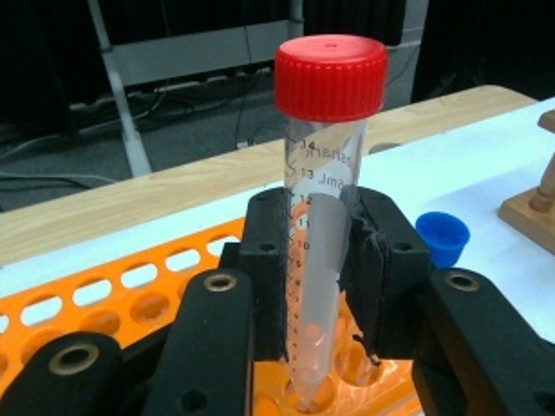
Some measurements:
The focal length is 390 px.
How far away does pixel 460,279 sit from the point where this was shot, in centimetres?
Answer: 7.2 cm.
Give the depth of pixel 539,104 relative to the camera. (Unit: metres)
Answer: 0.448 m.
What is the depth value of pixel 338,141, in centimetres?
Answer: 6.6 cm.
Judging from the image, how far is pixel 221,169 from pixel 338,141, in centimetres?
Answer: 33.3 cm.
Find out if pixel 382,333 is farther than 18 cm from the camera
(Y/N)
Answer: N.
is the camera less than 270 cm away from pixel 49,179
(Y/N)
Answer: Y.
